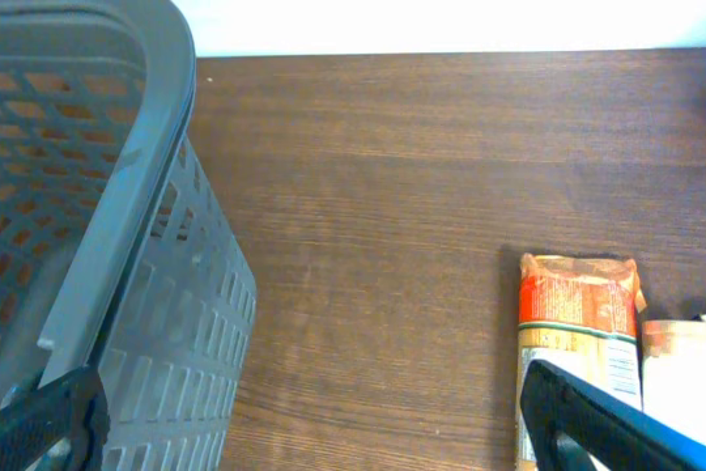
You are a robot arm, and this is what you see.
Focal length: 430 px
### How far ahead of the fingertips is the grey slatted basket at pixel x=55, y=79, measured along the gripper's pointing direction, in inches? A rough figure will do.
7 inches.

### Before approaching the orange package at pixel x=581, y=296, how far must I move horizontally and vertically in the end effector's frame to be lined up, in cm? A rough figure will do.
The in-plane displacement from the gripper axis to the orange package at pixel x=581, y=296 amounts to 21 centimetres to the right and 12 centimetres down.

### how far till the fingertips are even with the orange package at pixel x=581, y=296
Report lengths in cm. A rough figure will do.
Estimated 21 centimetres.

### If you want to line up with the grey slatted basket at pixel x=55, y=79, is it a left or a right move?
Left, I think.

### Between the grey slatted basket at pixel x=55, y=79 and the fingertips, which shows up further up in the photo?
In the photo, the grey slatted basket at pixel x=55, y=79 appears further up.

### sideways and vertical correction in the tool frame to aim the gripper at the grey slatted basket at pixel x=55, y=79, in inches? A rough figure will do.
Move the gripper 6 inches to the left and 2 inches up.

